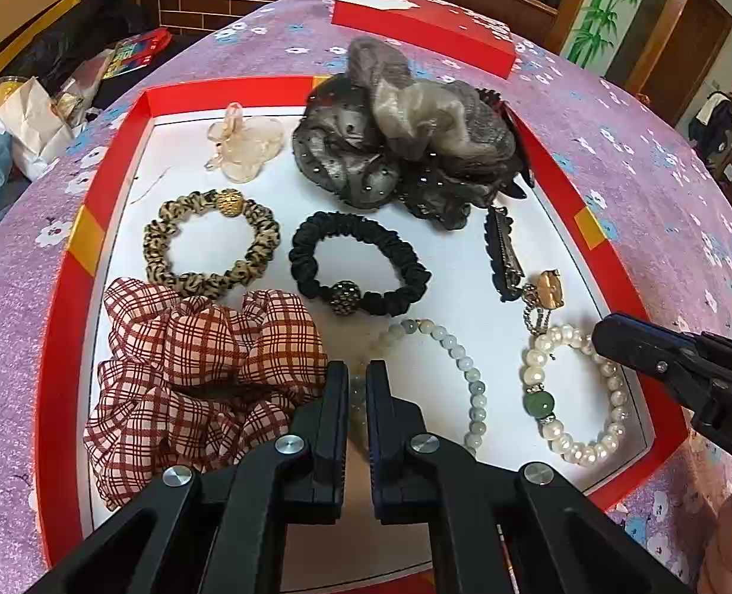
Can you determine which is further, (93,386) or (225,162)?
(225,162)

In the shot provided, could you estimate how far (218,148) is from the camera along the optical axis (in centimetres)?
17.0

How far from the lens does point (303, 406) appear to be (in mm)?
97

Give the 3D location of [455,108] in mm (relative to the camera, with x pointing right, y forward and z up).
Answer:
(34, 121, 70)

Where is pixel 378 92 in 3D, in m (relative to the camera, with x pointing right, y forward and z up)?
(0.005, 0.124, 0.078)

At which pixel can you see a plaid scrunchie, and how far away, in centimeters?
(195, 374), 9.5 centimeters

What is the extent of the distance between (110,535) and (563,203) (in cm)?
26.1

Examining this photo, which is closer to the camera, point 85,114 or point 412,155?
point 412,155

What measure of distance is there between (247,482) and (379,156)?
0.440 ft

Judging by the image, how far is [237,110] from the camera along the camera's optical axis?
6.63 inches

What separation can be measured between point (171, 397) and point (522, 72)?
54.1cm

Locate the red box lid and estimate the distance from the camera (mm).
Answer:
[420, 29], 350 mm

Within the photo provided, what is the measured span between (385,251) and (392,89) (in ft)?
0.23

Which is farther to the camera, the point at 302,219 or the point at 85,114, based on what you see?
the point at 85,114

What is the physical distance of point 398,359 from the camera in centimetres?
14.0

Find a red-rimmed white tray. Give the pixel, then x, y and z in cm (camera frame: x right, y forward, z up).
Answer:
(64, 297), at (-11.0, 10.0, -0.2)

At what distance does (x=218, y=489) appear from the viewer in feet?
0.22

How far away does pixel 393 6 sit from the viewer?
0.36 meters

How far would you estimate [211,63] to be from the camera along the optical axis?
255 mm

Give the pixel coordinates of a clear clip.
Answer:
[242, 148]

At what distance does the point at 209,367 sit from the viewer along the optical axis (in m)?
0.10
